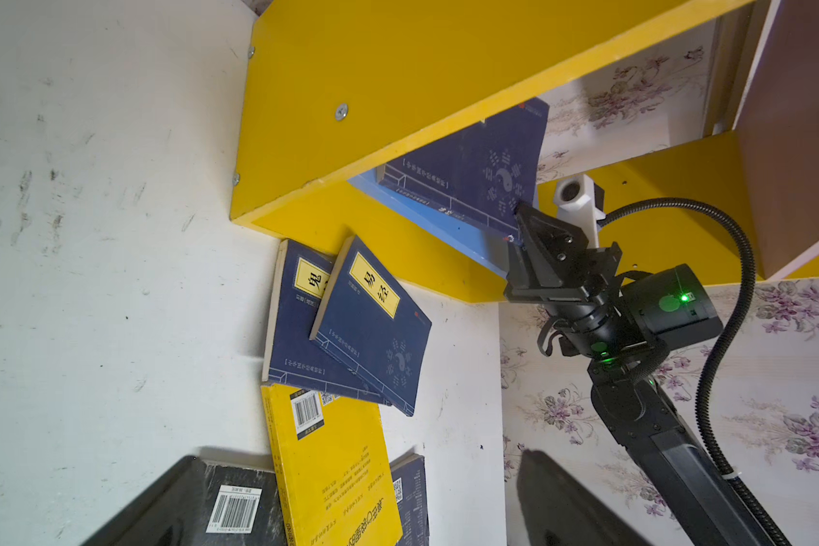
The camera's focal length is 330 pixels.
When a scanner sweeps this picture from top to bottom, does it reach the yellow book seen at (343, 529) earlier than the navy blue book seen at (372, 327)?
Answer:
no
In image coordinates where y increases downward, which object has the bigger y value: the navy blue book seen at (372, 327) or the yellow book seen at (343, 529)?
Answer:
the yellow book
